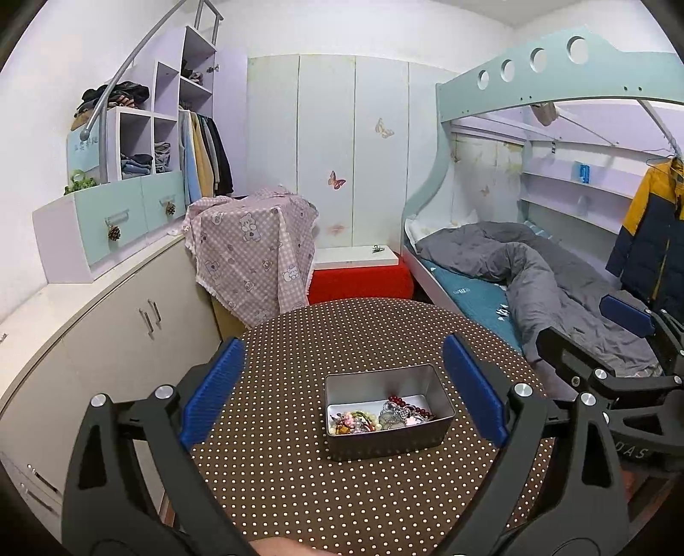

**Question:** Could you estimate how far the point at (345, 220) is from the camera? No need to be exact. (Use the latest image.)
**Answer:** Approx. 6 feet.

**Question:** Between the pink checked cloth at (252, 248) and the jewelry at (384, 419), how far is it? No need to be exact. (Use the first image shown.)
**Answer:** Approx. 3 feet.

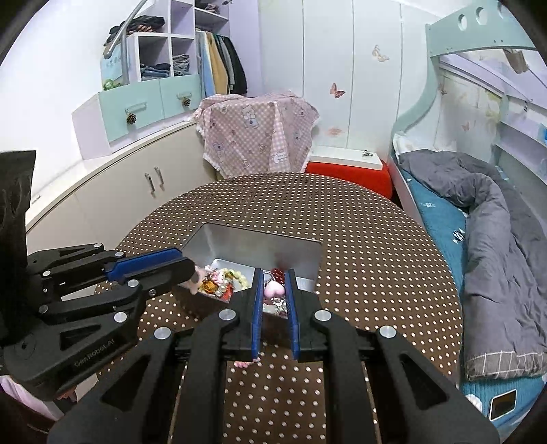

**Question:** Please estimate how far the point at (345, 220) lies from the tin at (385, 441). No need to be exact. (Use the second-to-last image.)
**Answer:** Approx. 6 feet.

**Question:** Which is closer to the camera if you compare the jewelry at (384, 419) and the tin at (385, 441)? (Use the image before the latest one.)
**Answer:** The tin.

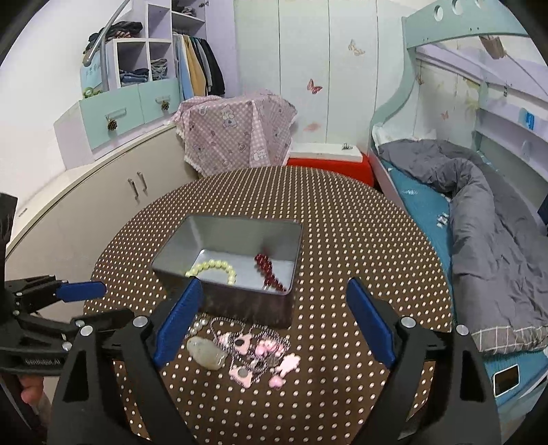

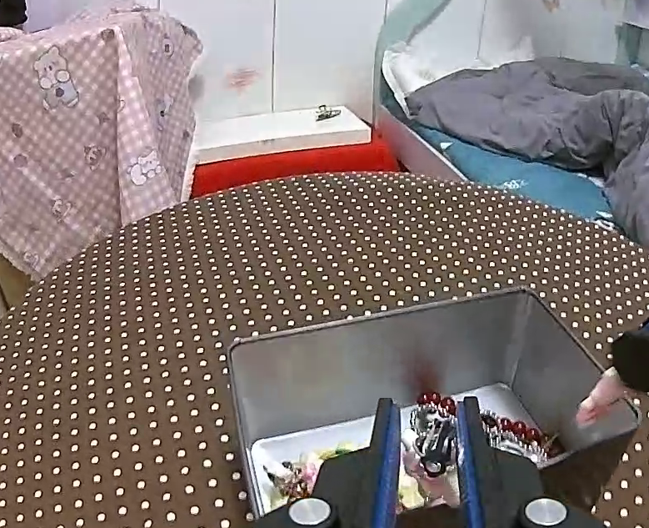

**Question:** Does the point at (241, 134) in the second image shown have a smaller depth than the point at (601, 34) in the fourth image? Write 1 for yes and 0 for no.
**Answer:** 1

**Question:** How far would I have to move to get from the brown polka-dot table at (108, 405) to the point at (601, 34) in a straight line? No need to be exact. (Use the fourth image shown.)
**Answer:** Approx. 8 feet.

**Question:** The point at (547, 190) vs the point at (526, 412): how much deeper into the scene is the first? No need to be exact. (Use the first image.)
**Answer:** Approx. 5 feet.

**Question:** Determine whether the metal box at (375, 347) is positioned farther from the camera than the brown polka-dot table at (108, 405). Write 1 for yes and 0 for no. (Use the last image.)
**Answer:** 0

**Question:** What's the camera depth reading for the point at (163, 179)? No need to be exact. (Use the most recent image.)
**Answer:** Approx. 3 feet.

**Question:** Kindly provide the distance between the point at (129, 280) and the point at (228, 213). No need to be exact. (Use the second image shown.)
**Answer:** Approx. 1 foot.

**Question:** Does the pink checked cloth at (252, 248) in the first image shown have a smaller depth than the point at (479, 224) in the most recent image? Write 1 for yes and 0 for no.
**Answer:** 0

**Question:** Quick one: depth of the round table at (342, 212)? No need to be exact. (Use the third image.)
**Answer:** Approx. 1 foot.

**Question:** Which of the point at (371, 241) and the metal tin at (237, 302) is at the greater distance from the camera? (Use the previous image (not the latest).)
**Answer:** The point at (371, 241).

